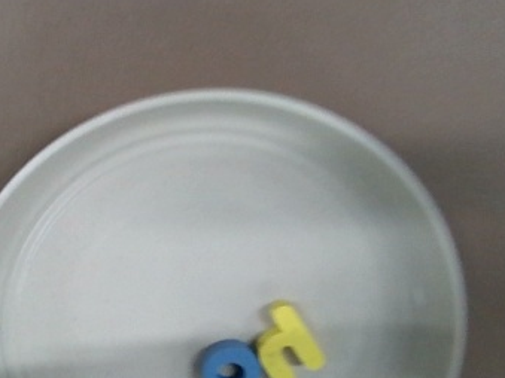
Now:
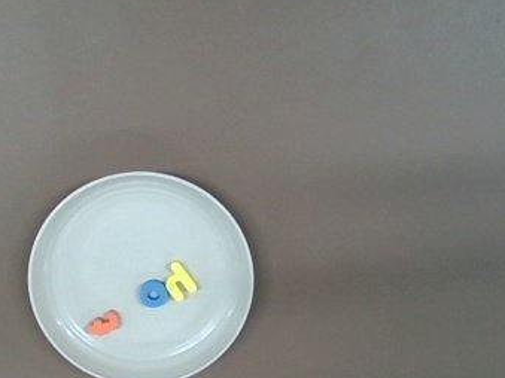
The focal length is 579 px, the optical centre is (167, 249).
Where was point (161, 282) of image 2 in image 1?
[249, 345]
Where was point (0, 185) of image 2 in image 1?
out of view
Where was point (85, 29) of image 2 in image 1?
out of view
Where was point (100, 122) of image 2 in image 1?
out of view
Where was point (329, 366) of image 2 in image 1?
out of view
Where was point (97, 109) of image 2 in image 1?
out of view
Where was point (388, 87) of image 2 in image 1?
out of view
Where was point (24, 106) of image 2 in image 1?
out of view
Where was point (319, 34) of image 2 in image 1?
out of view
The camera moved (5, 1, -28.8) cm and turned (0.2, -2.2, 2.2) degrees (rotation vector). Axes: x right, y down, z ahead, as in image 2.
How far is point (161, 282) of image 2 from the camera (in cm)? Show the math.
In image 1: (249, 345)
Lens distortion: small
With the camera's turn undone = (249, 345) rotated by (-0.2, 2.2, -2.2) degrees = (276, 344)
Shift in x = 276 − 161 = 115 px
Pixels from centre = 276 − 167 = 109 px
Depth = (focal length × move right − pixels from centre × move ahead) / shift = (579 × 5 − 109 × (-28.8)) / 115 = (2895 − (-3139.2)) / 115 = 6034.2 / 115 = 52.5 cm
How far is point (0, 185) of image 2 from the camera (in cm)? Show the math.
In image 1: out of view, so can't triangulate
Estimated depth ≈ 51.0 cm
